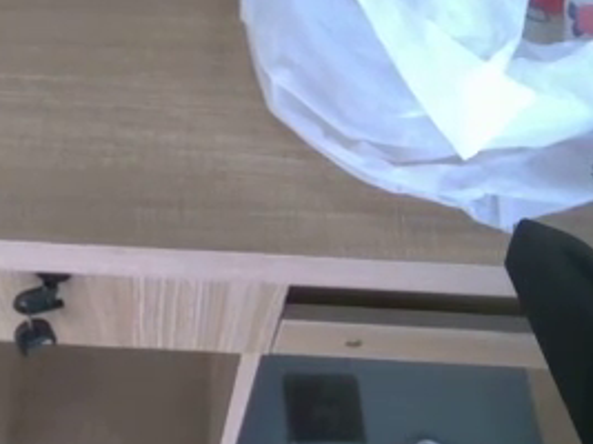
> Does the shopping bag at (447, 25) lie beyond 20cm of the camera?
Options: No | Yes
Yes
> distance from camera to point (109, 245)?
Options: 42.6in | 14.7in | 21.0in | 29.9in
14.7in
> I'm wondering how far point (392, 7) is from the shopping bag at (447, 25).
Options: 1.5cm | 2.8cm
2.8cm
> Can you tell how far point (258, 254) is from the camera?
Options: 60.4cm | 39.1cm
39.1cm
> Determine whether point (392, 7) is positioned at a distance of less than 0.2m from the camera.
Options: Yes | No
No
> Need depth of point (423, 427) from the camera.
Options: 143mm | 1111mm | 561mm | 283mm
1111mm
